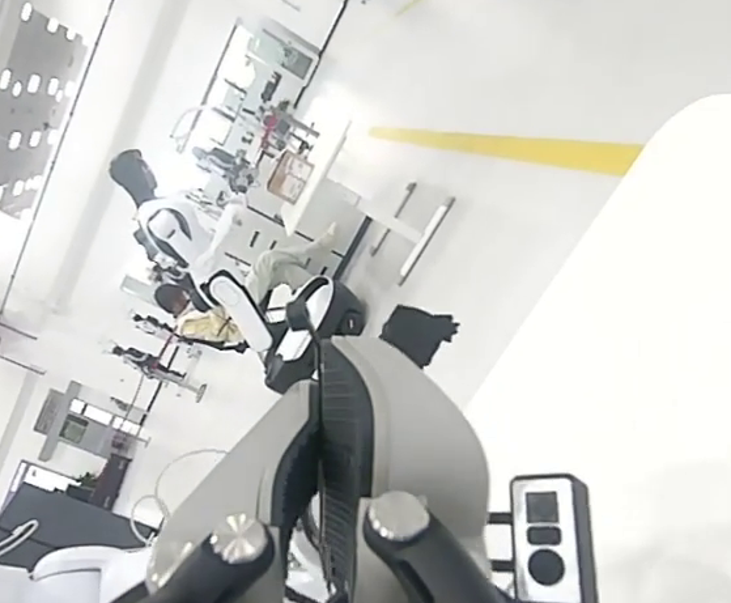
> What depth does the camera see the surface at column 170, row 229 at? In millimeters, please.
About 2846 mm
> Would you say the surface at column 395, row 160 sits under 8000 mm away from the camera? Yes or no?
Yes
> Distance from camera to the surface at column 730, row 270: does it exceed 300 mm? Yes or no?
Yes
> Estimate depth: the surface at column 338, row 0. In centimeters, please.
About 709.2 cm
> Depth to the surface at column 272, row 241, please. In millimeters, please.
About 3794 mm
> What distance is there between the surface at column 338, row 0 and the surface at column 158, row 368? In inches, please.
About 181.6 in
